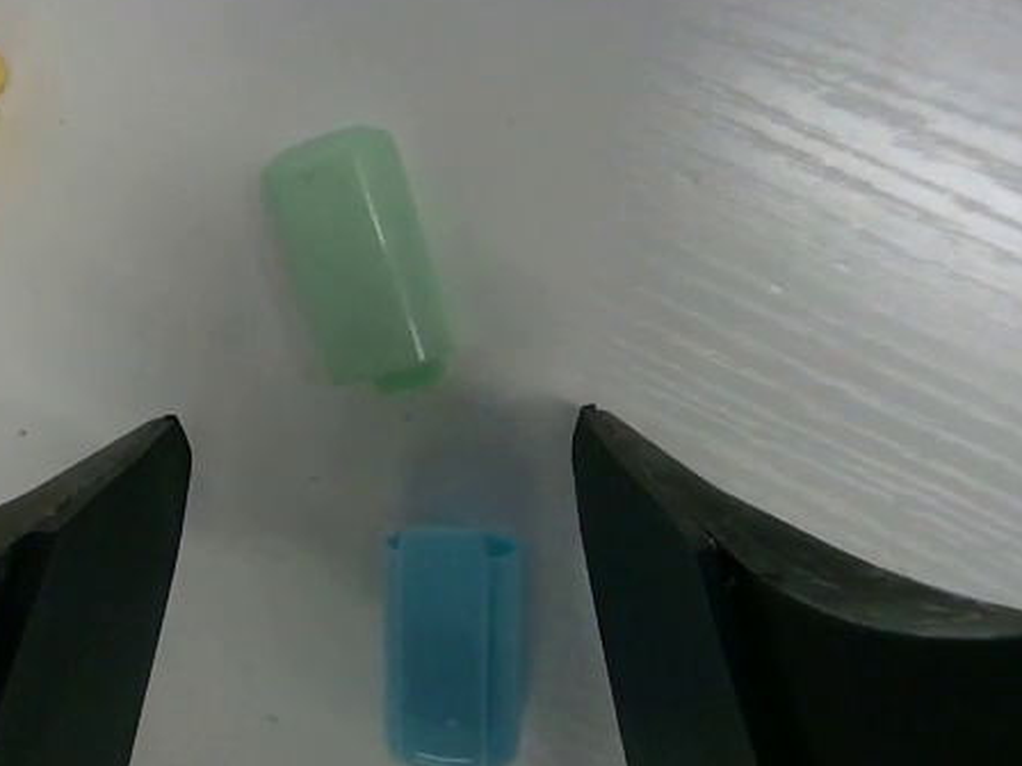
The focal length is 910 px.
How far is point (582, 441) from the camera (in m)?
0.147
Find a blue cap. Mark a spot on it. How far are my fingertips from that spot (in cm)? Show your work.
Where the fingertips would meet: at (378, 435), depth ≈ 14.9 cm
Blue cap: at (455, 602), depth ≈ 14.6 cm
Ahead = object depth − fingertip depth = 14.6 − 14.9 = -0.3 cm
Right of the fingertips ≈ 1.2 cm
Down from the fingertips ≈ 2.7 cm
Distance = √(ahead² + right² + down²) = √((-0.3)² + 1.2² + 2.7²) = 3.0 cm
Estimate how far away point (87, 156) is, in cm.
16.9
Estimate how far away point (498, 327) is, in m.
0.157
